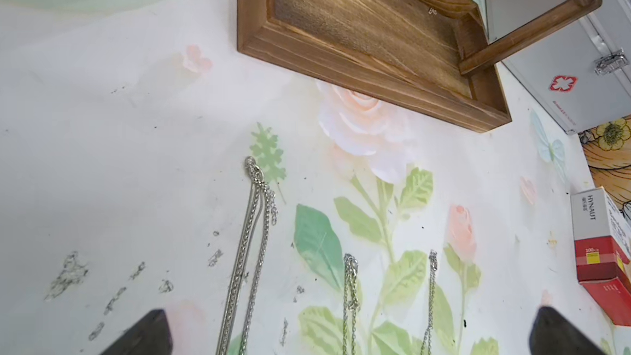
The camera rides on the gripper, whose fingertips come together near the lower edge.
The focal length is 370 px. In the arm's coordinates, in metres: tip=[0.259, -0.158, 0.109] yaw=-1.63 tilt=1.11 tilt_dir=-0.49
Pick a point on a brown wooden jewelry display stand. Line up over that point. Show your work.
Brown wooden jewelry display stand: pixel (346, 12)
Going straight down, the gripper lands at: (201, 331)
Offset right in the picture ≈ 0.084 m
Offset up in the picture ≈ 0.235 m
Picture right, in the arm's axes = (cos(yaw), sin(yaw)) = (cos(-1.63), sin(-1.63)) = (-0.059, -0.998)
Picture up, in the arm's axes = (-sin(yaw), cos(yaw)) = (0.998, -0.059)
Move = offset right × picture right + offset up × picture up = 0.084 × (-0.059, -0.998) + 0.235 × (0.998, -0.059) = (0.230, -0.098) m
Goal = tip + move = (0.259, -0.158) + (0.230, -0.098) = (0.489, -0.256) m
Distance to move = √(0.230² + (-0.098)²) = 0.250 m
Already lined up (within 0.02 m)? 0.250 ≥ 0.02, so no
